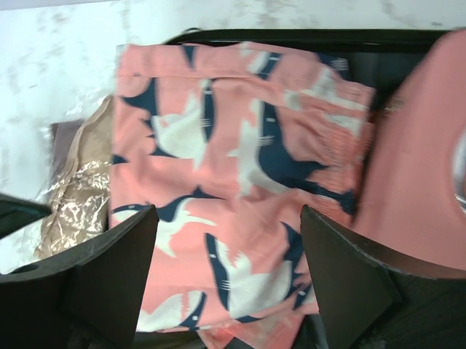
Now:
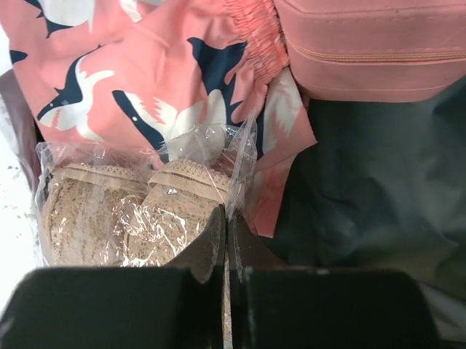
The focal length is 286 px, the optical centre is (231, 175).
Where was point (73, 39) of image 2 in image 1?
[173, 166]
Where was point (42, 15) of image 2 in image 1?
[152, 137]
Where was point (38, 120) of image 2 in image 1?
[113, 211]
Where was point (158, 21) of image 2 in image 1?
[267, 208]
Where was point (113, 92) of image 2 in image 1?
[205, 234]
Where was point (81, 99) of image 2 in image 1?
[170, 221]
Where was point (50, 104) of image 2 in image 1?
[131, 205]
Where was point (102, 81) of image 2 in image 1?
[199, 223]
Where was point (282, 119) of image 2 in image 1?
hidden
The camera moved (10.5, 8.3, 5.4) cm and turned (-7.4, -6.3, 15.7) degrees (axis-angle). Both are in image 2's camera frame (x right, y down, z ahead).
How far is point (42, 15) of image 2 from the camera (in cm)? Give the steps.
Match in image 1: (152, 137)
Lens distortion: small
Without the rotation = (152, 137) rotated by (7.4, 6.3, -15.7) degrees = (171, 119)
Parallax in x = 171 - 42 = 129 px
Pixels from centre = 171 - 231 = -60 px
Depth = (focal length * move right - pixels from centre * move ahead) / parallax = (286 * 10.5 - (-60) * 5.4) / 129 = (3003 - (-324)) / 129 = 3327 / 129 = 25.8 cm
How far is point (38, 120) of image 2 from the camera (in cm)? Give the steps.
Match in image 1: (113, 211)
Lens distortion: small
Without the rotation = (113, 211) rotated by (7.4, 6.3, -15.7) degrees = (158, 199)
Parallax in x = 158 - 38 = 120 px
Pixels from centre = 158 - 231 = -73 px
Depth = (focal length * move right - pixels from centre * move ahead) / parallax = (286 * 10.5 - (-73) * 5.4) / 120 = (3003 - (-394.2)) / 120 = 3397.2 / 120 = 28.3 cm
